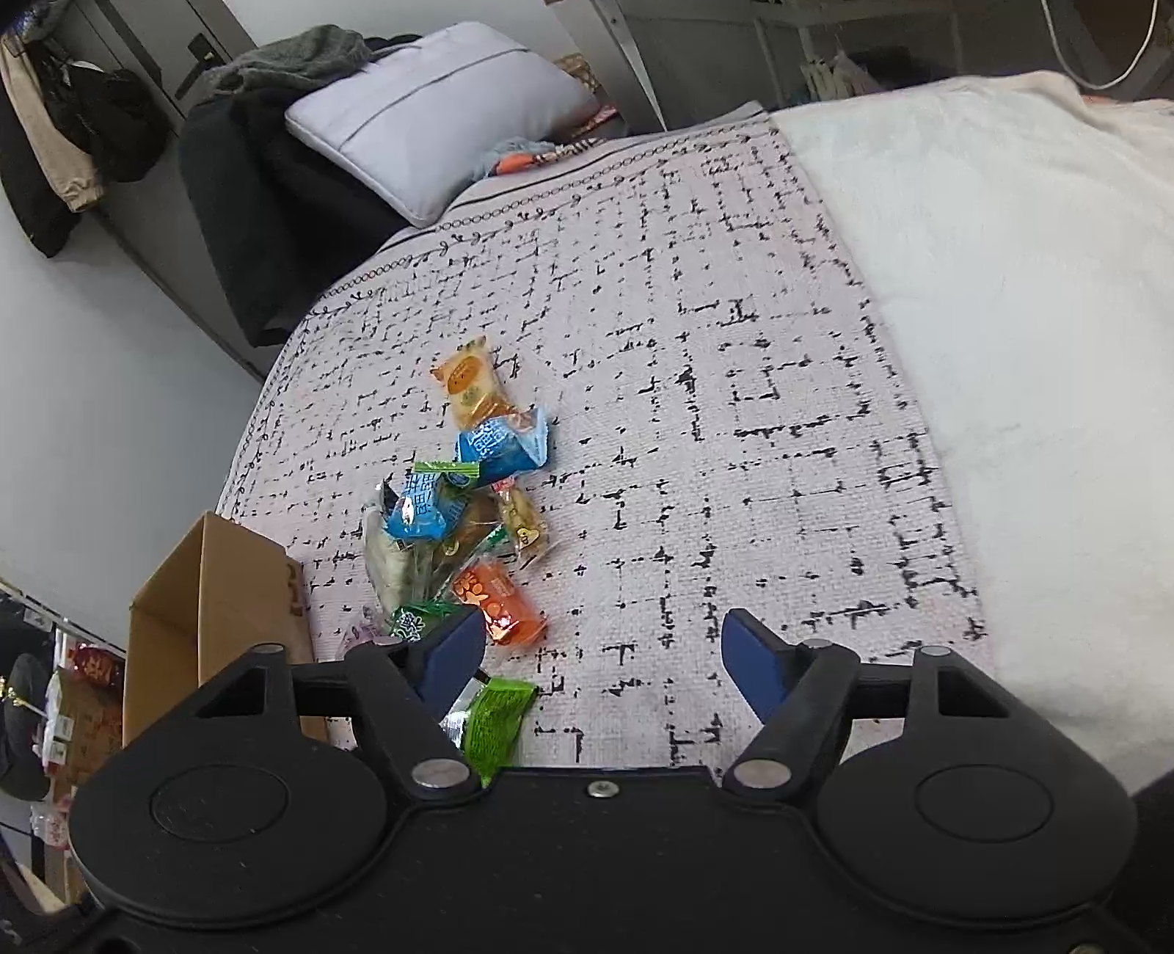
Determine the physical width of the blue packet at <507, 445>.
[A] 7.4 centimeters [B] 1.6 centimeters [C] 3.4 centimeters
[C] 3.4 centimeters
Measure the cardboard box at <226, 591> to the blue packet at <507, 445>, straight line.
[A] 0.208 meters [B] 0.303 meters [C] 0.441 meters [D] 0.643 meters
[A] 0.208 meters
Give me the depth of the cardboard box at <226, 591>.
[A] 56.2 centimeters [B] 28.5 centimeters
[B] 28.5 centimeters
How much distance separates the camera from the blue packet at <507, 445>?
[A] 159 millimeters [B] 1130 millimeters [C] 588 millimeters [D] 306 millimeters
[D] 306 millimeters
